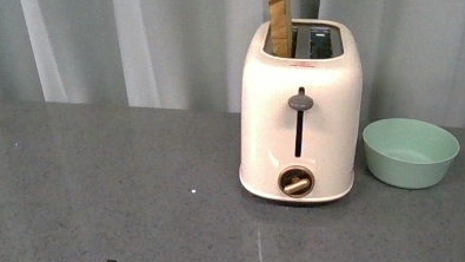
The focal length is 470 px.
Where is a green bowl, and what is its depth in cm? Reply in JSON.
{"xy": [414, 145], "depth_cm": 65.1}
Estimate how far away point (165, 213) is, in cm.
53.5
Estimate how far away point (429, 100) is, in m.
0.723
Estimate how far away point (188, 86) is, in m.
0.774
